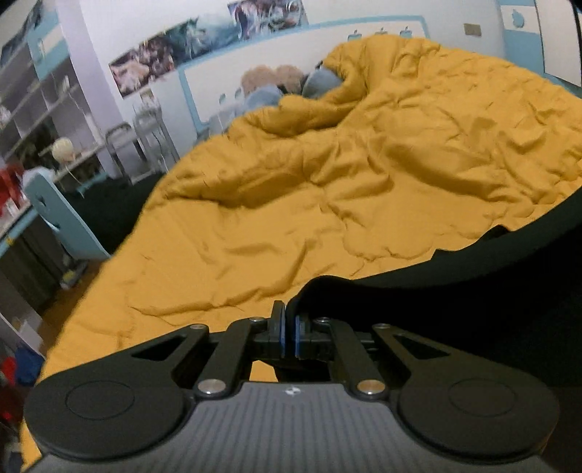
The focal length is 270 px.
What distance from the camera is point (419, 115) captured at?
1.572ft

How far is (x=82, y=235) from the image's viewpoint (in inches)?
29.85

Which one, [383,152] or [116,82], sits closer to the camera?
[383,152]

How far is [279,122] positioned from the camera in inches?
30.32

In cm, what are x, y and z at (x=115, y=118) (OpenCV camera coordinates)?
(-118.9, -83.3, 139.2)

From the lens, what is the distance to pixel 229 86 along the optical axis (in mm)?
1420

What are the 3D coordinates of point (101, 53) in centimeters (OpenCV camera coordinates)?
(-130.6, -129.5, 114.8)

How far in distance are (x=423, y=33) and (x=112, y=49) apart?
2051 mm

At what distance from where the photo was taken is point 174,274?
1.313 ft

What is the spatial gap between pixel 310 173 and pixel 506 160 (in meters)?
0.399

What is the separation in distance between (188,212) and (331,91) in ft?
1.958

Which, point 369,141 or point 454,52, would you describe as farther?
point 454,52

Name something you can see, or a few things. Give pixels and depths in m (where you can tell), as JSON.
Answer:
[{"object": "yellow quilt", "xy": [327, 181], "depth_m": 0.512}, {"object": "garment", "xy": [490, 297]}]

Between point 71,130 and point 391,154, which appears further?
point 71,130

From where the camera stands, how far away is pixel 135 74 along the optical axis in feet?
4.304

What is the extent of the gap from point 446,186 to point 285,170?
306mm

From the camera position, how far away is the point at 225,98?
1457mm

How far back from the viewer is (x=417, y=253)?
0.329 metres
